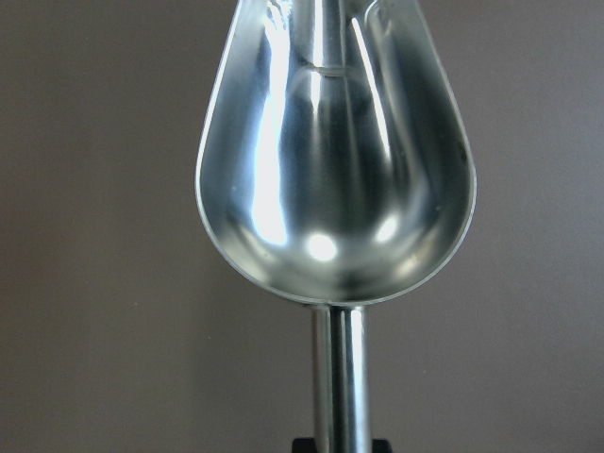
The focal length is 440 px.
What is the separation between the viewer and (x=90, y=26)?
316mm

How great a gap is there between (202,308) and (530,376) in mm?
236

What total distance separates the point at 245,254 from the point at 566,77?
1.004ft

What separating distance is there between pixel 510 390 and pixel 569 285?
0.283ft

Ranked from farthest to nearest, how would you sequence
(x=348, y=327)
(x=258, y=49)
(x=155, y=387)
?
(x=155, y=387) > (x=258, y=49) > (x=348, y=327)

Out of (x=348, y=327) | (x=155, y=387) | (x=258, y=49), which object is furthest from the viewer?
(x=155, y=387)

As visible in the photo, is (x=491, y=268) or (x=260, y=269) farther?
(x=491, y=268)

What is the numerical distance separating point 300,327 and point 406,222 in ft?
0.59

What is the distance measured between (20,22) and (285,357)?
307mm

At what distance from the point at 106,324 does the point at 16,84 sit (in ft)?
0.60

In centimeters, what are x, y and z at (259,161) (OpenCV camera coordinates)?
(-1.6, -2.2, 15.4)

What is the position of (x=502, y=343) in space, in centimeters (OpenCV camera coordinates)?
(14.1, 8.4, 30.9)

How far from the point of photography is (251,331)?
0.30 m

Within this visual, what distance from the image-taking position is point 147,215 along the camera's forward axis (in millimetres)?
308

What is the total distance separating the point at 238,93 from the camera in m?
0.16

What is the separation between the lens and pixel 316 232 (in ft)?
0.48

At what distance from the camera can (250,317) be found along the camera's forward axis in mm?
306

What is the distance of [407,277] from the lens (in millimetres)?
135

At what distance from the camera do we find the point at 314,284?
134 mm

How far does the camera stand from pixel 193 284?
306mm

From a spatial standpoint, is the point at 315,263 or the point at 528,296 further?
the point at 528,296

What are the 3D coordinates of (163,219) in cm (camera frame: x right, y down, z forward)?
(-9.9, -0.4, 30.8)

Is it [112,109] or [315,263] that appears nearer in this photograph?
[315,263]
